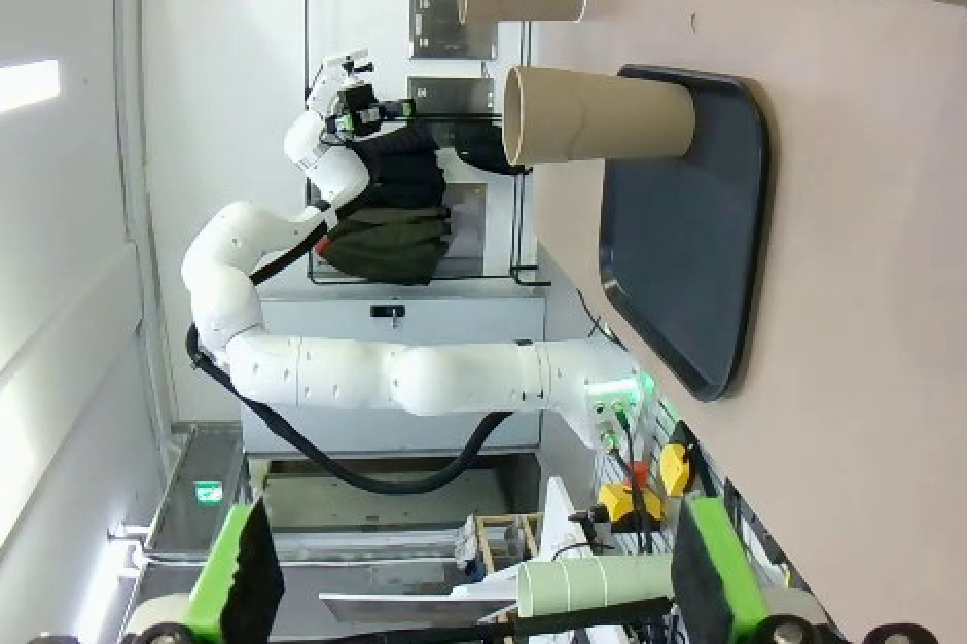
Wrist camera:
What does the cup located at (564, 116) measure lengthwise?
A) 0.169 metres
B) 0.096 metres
A)
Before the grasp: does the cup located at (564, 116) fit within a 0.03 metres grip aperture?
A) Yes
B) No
B)
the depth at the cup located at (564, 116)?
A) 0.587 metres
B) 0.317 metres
A)
